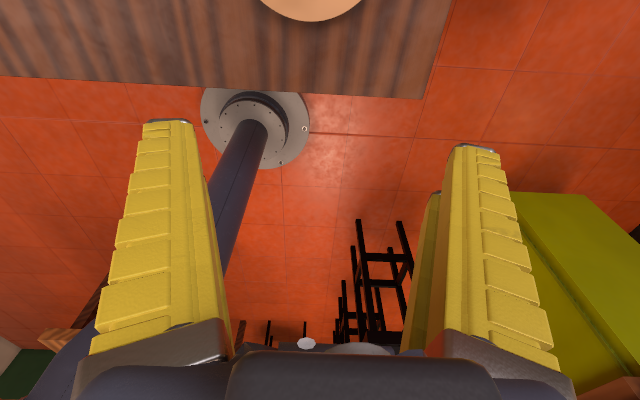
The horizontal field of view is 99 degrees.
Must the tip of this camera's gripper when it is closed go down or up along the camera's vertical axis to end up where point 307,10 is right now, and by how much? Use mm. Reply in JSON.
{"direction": "up", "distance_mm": 300}

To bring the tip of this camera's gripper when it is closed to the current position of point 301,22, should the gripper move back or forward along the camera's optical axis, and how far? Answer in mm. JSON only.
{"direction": "forward", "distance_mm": 340}

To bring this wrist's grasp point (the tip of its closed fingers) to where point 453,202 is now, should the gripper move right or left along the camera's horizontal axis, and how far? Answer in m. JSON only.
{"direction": "right", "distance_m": 0.046}

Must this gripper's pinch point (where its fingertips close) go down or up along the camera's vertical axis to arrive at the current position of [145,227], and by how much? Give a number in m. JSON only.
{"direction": "down", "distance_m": 0.025}

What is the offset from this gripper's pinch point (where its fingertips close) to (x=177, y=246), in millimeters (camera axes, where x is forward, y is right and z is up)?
(-74, -39, -30)

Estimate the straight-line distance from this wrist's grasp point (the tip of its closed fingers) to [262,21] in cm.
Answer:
46.3

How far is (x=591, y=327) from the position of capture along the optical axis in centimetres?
103.7

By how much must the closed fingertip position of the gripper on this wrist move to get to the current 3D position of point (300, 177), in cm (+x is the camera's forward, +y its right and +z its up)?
(150.3, -11.8, 11.8)

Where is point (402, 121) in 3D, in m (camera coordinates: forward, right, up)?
(1.411, 0.423, 0.403)

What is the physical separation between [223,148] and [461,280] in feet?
5.022

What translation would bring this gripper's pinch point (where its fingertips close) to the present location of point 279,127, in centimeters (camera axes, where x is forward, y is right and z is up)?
(114.1, -19.1, 32.2)

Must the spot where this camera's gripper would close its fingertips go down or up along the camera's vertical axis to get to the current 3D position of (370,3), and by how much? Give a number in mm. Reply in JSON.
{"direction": "up", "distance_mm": 316}

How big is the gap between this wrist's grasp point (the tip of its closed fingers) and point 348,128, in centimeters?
134.9

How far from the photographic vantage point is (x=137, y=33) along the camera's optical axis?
499mm

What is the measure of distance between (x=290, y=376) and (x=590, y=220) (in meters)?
1.978

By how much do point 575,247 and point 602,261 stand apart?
10.2 cm

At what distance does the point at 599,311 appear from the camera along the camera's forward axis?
3.392 feet

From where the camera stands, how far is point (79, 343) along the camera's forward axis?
483 millimetres

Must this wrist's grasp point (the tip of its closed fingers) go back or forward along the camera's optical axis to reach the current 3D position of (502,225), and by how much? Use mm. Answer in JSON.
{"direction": "back", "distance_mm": 56}

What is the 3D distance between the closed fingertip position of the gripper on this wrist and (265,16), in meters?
0.462
